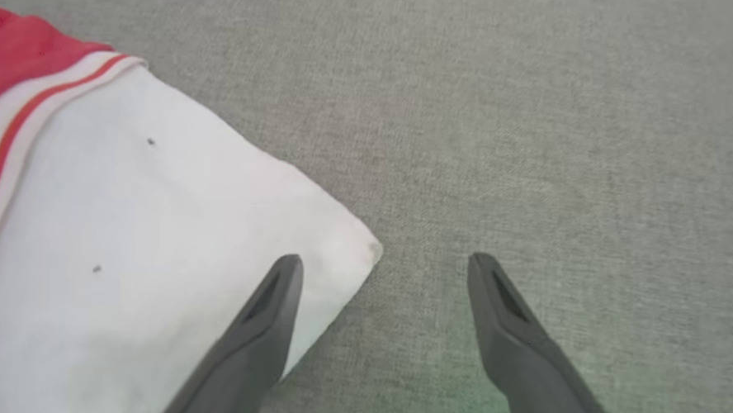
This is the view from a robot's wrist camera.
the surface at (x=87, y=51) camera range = 14.8 centimetres
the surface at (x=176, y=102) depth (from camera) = 14.2 centimetres
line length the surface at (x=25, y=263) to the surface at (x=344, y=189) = 9.3 centimetres
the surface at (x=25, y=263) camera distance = 10.9 centimetres
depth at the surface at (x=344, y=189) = 14.2 centimetres
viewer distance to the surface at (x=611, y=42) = 18.3 centimetres
